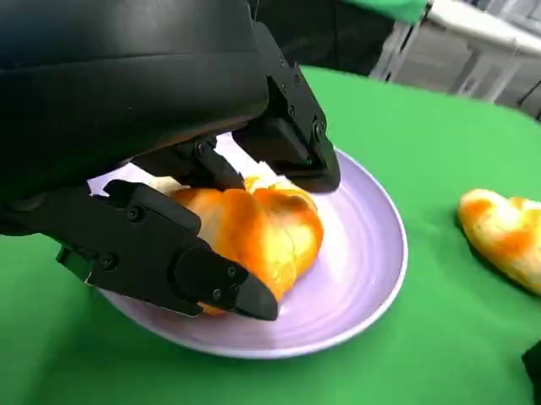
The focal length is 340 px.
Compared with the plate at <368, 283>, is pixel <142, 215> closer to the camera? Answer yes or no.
Yes

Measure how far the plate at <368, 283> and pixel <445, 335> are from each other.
54 mm

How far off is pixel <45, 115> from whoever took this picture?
53 mm

